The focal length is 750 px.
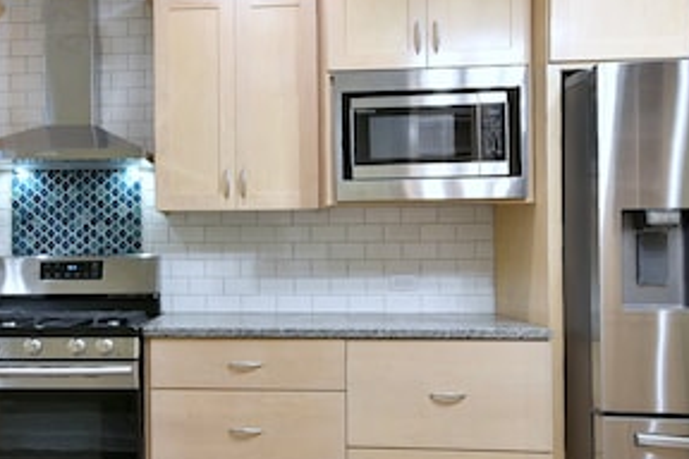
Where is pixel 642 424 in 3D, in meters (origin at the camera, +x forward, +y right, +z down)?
(2.59, 0.90, 0.62)

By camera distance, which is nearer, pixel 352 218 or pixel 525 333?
pixel 525 333

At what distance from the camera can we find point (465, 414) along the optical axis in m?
2.75

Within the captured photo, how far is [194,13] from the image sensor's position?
9.84 feet

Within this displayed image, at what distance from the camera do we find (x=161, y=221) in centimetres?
327

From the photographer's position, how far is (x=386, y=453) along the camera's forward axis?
2.71 meters

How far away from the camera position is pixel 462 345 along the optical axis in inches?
109

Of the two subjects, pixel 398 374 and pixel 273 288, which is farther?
pixel 273 288

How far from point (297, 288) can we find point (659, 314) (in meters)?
1.37

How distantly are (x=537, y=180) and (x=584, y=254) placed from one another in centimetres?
34

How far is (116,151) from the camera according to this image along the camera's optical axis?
2842 millimetres

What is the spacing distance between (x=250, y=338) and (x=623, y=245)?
4.09ft

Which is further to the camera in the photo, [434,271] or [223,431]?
[434,271]

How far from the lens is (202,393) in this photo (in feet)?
8.73

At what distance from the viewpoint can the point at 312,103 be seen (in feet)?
9.94

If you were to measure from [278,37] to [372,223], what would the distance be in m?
0.90

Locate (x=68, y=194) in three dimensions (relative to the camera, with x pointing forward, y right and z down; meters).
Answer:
(3.21, -1.24, -0.16)

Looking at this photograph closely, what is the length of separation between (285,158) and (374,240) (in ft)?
1.98

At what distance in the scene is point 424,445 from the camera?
2722mm

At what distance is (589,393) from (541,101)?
1023 mm

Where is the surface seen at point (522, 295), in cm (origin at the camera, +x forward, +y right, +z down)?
(309, 65, 26)
